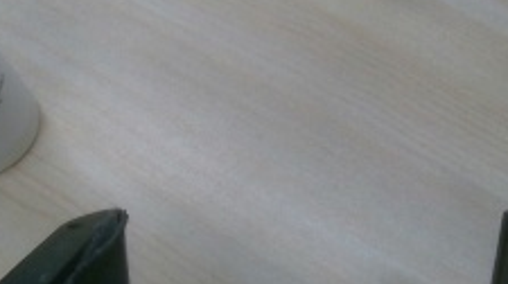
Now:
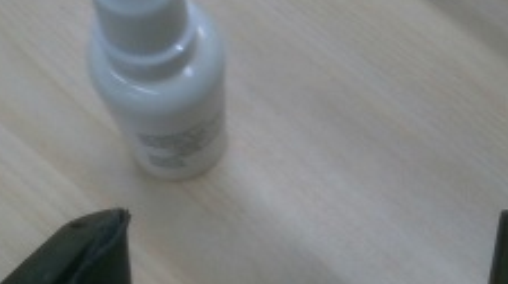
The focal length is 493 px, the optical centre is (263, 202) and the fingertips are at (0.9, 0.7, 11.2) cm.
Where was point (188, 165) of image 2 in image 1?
out of view
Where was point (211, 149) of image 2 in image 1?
[5, 130]
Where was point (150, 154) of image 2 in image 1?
out of view
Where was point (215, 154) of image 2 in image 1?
[24, 138]
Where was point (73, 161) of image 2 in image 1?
out of view
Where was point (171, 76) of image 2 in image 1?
out of view
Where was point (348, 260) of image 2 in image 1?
[202, 236]
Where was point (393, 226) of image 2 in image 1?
[251, 188]
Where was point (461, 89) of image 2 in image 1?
[312, 23]
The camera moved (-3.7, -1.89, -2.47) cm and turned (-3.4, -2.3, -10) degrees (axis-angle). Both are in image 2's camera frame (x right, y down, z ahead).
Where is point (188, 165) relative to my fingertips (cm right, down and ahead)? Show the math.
Same point in image 1: out of view, so can't triangulate
Depth ≈ 13.9 cm
Right of the camera = (x - centre x) * depth / focal length = (188 - 263) * 13.9 / 493 = -2.1 cm
Down from the camera = (y - centre y) * depth / focal length = (165 - 202) * 13.9 / 493 = -1.0 cm
From the fingertips = (right, down, depth) - fingertips = (-2.1, -1.0, 13.9) - (0.9, 0.7, 11.2) = (-3.0, -1.7, 2.7) cm
Between the fingers? no
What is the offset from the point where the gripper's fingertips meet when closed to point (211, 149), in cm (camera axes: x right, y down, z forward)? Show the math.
Same point in image 1: (5, 130)
Lens distortion: small
With the camera's turn undone = (5, 130) rotated by (3.4, 2.3, 10) degrees = (45, 60)
Disparity in x = 45 - 211 = -166 px
Pixels from centre = 45 - 263 = -218 px
Depth = (focal length * move right - pixels from centre * move ahead) / disparity = (493 * (-3.7) - (-218) * (-2.47)) / (-166) = (-1824.1 - 538.46) / (-166) = -2362.56 / (-166) = 14.2 cm
Right of the camera = (x - centre x) * depth / focal length = (211 - 263) * 14.2 / 493 = -1.5 cm
Down from the camera = (y - centre y) * depth / focal length = (149 - 202) * 14.2 / 493 = -1.5 cm
From the fingertips = (right, down, depth) - fingertips = (-1.5, -1.5, 14.2) - (0.9, 0.7, 11.2) = (-2.4, -2.2, 3.0) cm
Between the fingers? no
